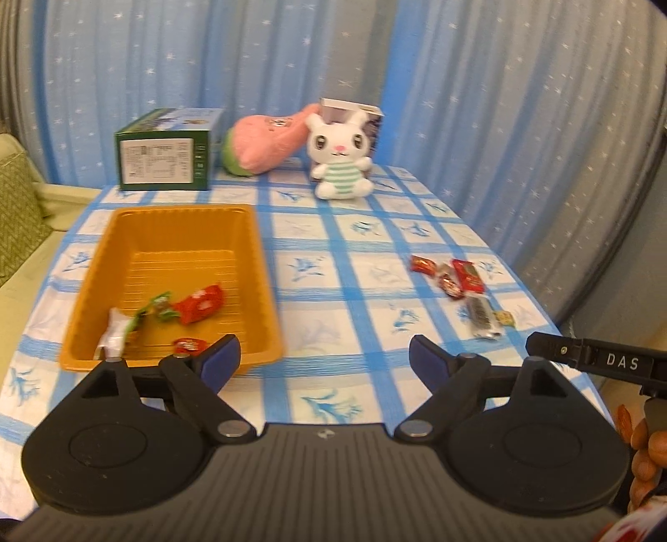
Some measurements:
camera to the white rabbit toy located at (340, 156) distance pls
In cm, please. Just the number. 59.3
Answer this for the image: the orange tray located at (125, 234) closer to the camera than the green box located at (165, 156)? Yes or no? Yes.
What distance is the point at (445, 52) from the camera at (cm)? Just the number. 68.9
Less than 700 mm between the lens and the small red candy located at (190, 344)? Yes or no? Yes.
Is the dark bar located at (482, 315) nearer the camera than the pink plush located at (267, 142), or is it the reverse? dark bar
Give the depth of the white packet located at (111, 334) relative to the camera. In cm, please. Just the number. 26.0
